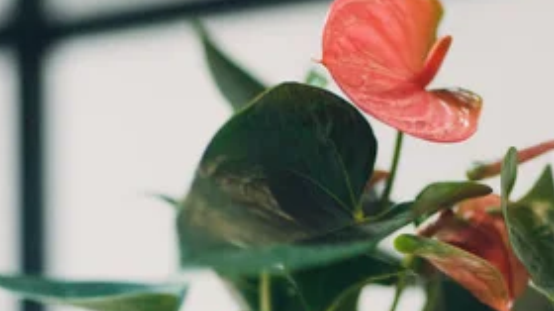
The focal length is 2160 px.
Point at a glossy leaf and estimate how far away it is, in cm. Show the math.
Position in the image: (303, 250)
Opposite edges: (186, 266), (410, 220)
Apparent span = √((410 - 186)² + (266 - 220)²) = 229 px
True span ≈ 7.1 cm
Distance = focal length · true span / apparent span = 2160 · 7.1 / 229 = 67.0 cm
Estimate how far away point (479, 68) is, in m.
1.118
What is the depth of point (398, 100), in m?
0.761
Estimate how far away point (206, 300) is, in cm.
113.4
